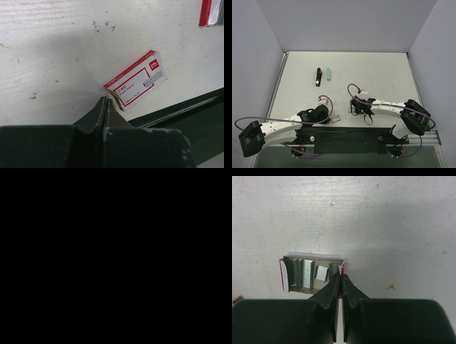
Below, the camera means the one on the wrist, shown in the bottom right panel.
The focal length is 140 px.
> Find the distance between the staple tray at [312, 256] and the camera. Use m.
0.147
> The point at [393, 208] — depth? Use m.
0.123
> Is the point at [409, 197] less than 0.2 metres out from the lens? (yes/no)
Yes.
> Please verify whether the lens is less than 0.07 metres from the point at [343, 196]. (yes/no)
No.
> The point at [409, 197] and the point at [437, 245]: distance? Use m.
0.052
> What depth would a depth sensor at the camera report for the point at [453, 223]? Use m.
0.121
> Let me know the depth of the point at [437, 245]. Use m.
0.128
